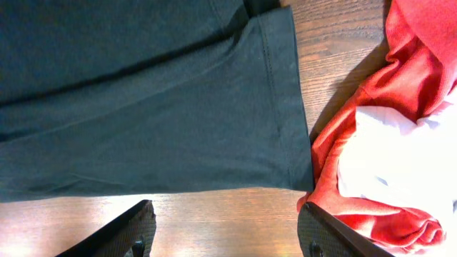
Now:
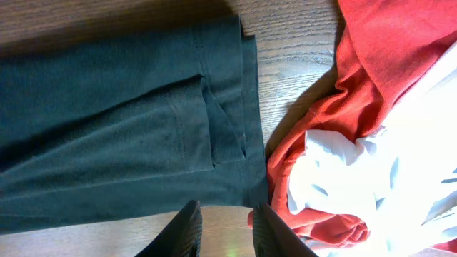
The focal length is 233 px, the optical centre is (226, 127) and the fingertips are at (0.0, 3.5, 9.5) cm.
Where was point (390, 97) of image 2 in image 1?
[450, 62]
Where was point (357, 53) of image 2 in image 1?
[407, 20]
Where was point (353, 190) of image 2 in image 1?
[419, 179]
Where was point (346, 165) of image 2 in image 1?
[405, 144]
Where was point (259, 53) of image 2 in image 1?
[306, 32]
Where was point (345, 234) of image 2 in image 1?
[414, 234]
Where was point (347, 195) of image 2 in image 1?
[411, 185]
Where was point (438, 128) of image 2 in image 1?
out of view
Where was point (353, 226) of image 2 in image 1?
[422, 224]
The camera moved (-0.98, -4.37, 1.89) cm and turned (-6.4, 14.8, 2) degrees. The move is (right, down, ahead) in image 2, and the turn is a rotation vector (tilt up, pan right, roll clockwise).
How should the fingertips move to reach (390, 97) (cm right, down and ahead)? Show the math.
Match in image 1: (450, 62)
Lens distortion: small
Without the rotation = (450, 62) rotated by (6.4, -14.8, -2) degrees = (359, 42)
Disparity in y = 42 - 97 = -55 px
Pixels from centre = 42 - 127 = -85 px
Depth = (focal length × move down - pixels from centre × move ahead) / disparity = (233 × (-4.37) - (-85) × 1.89) / (-55) = (-1018.21 - (-160.65)) / (-55) = -857.56 / (-55) = 15.6 cm
Right of the camera ≈ 11.1 cm
Down from the camera ≈ -2.1 cm
Offset = (right, down, depth) - fingertips = (11.1, -2.1, 15.6) - (0.0, 3.5, 9.5) = (11.1, -5.6, 6.1) cm
Between the fingers? no
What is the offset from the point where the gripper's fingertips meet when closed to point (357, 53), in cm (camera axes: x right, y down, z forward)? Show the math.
Match in image 1: (407, 20)
Lens distortion: small
Without the rotation = (407, 20) rotated by (6.4, -14.8, -2) degrees = (328, 0)
Disparity in y = 0 - 53 = -53 px
Pixels from centre = 0 - 127 = -127 px
Depth = (focal length × move down - pixels from centre × move ahead) / disparity = (233 × (-4.37) - (-127) × 1.89) / (-53) = (-1018.21 - (-240.03)) / (-53) = -778.18 / (-53) = 14.7 cm
Right of the camera = (x - centre x) × depth / focal length = (357 - 226) × 14.7 / 233 = 8.3 cm
Down from the camera = (y - centre y) × depth / focal length = (53 - 127) × 14.7 / 233 = -4.7 cm
Offset = (right, down, depth) - fingertips = (8.3, -4.7, 14.7) - (0.0, 3.5, 9.5) = (8.3, -8.2, 5.2) cm
Between the fingers? no
